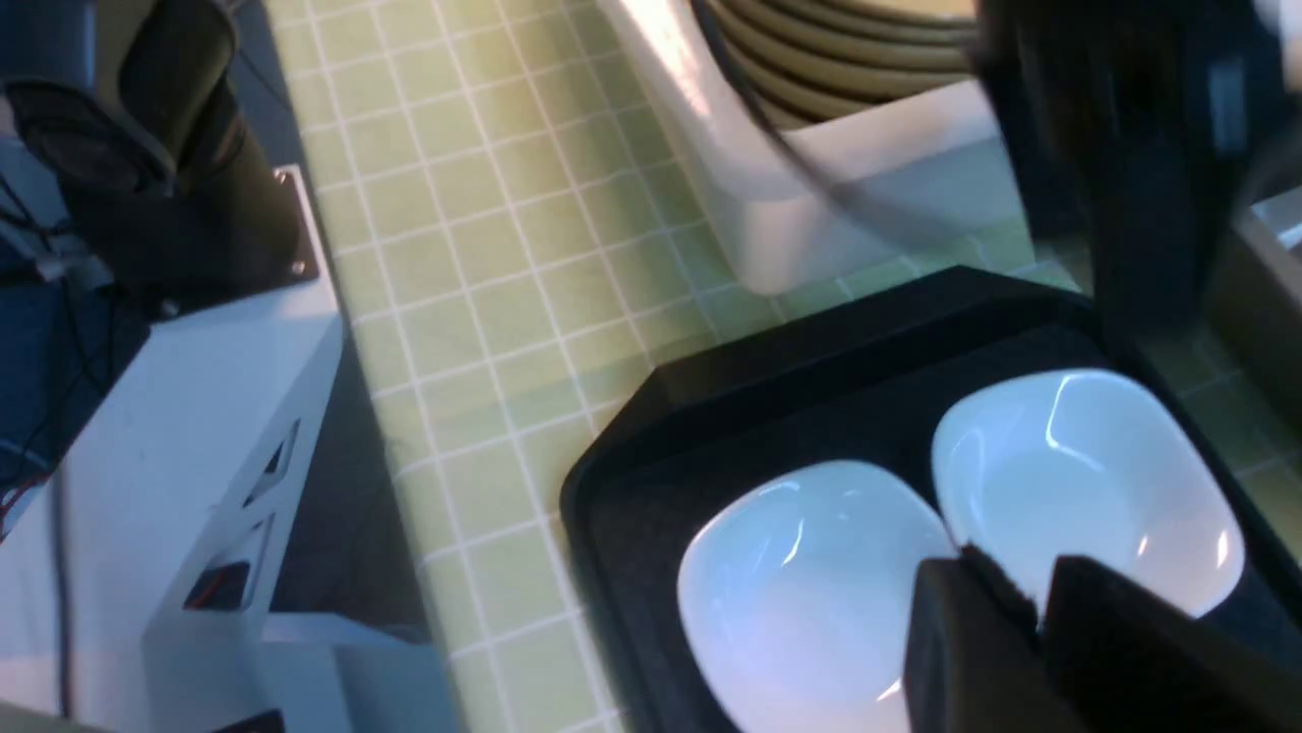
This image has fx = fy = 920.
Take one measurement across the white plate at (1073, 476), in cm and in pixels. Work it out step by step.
True size ≈ 12.3 cm
Edges: (937, 490), (1222, 494)
Apparent size = √((1222 - 937)² + (494 - 490)²) = 285 px
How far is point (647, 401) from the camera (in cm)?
44.6
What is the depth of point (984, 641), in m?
0.09
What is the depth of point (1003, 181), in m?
0.47
